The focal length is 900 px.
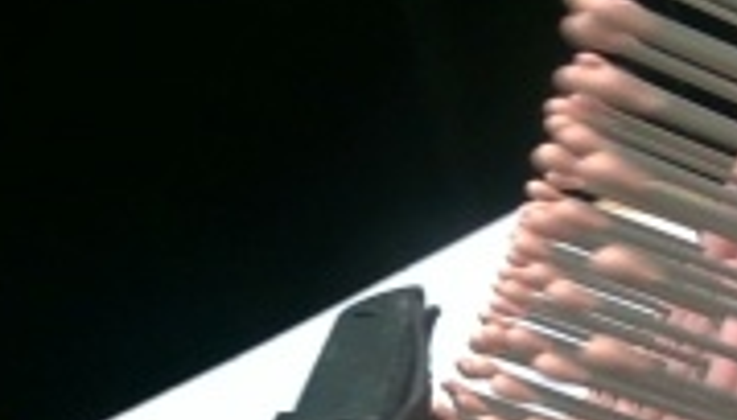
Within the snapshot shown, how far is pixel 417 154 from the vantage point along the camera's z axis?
54.15 inches

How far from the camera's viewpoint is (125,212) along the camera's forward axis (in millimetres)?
1175

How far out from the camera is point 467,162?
55.74 inches

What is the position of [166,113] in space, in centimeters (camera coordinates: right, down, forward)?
(-24.5, -11.7, 118.8)

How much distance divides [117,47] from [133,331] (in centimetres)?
35.2

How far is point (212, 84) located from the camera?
121.5 centimetres

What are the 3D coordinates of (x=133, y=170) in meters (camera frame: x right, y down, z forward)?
(-0.284, -0.045, 1.176)

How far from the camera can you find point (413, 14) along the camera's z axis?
4.415ft

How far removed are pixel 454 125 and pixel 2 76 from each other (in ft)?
2.038

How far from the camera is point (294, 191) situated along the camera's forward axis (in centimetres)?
128.8

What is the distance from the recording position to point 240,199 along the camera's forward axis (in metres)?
1.250

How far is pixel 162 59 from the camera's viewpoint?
1179mm

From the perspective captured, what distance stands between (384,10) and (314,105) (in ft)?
0.571

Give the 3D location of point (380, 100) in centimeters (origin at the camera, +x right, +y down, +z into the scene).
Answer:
(2.3, -15.6, 133.8)

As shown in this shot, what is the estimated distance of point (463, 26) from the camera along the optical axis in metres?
1.384

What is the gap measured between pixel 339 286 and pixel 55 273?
389 mm
